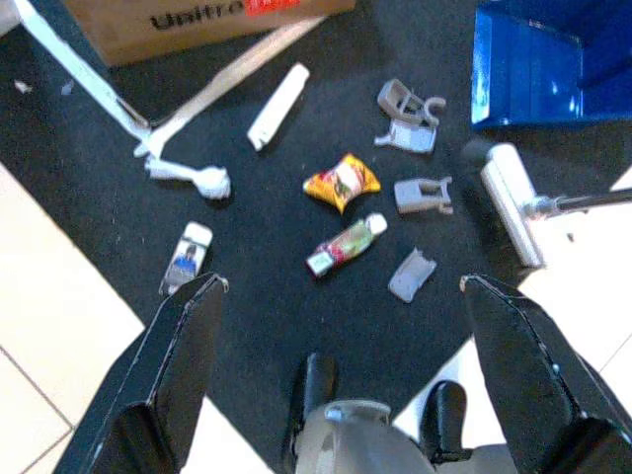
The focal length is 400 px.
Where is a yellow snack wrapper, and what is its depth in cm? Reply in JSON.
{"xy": [341, 182], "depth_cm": 67.2}
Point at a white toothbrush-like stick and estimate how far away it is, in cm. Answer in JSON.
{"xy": [277, 108], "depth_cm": 68.7}
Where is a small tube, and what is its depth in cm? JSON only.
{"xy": [346, 246], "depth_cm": 68.3}
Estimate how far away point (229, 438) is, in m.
0.65
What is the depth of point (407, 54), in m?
0.76
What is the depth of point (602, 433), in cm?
6.5
